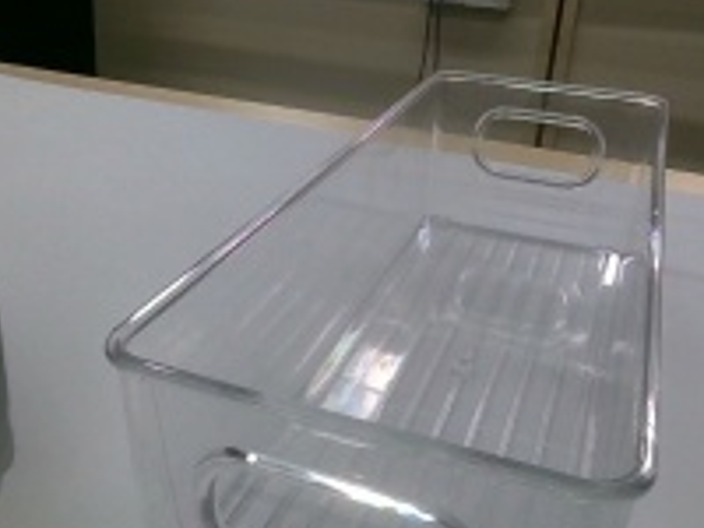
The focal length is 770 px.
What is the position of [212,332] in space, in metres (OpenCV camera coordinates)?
(-0.034, 0.017, 0.184)

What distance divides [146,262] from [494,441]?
17.1 centimetres

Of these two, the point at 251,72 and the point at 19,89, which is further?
the point at 251,72

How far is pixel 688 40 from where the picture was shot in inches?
55.40

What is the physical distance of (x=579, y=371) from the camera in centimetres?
27.3

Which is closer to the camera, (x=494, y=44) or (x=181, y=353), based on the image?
(x=181, y=353)

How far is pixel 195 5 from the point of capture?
1.651 meters

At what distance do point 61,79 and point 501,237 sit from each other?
1.534 feet

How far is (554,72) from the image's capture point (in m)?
1.497

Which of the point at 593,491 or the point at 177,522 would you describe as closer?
the point at 593,491

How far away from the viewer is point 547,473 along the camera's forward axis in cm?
11.9

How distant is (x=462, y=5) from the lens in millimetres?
1484

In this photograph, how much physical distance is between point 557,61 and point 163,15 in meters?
0.852

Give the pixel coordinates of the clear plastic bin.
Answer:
[424, 360]

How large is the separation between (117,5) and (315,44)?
0.482 metres

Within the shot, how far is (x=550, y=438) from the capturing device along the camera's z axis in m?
0.241

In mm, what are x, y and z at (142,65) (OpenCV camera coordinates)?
(-487, -462, 1754)

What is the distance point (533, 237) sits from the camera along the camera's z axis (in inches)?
14.24
